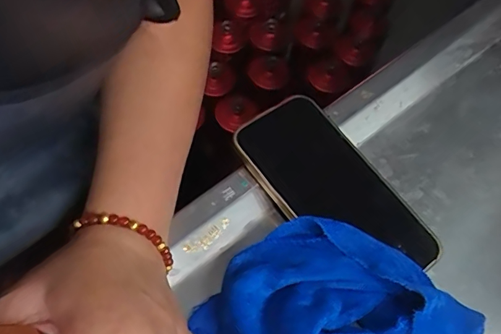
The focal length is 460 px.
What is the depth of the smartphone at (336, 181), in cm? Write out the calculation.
Edge pixels: (278, 104), (427, 269)
Actual size across the view ≈ 16.0 cm
Apparent size = sqrt((427 - 278)^2 + (269 - 104)^2) = 222 px
Depth = focal length * actual size / apparent size = 460 * 16.0 / 222 = 33.2 cm
